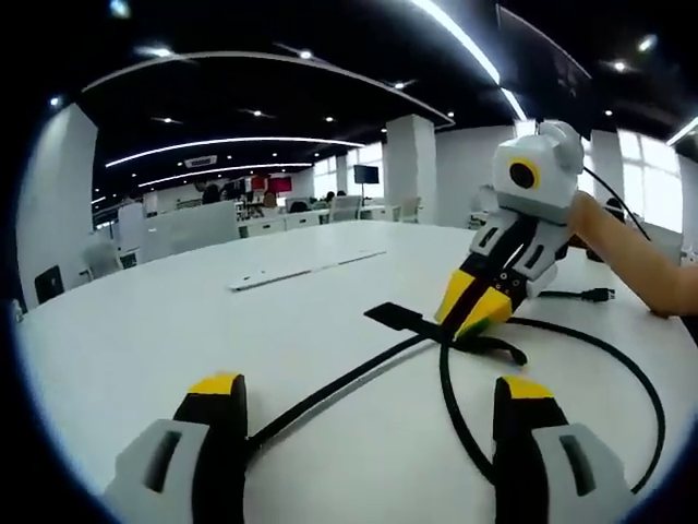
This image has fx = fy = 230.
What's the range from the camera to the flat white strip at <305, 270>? roughly 0.35 metres
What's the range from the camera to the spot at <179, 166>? roughly 4.05 metres
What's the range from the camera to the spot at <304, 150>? roughly 5.59 metres
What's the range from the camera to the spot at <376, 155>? roughly 5.42 metres
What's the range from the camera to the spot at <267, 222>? roughly 2.13 metres
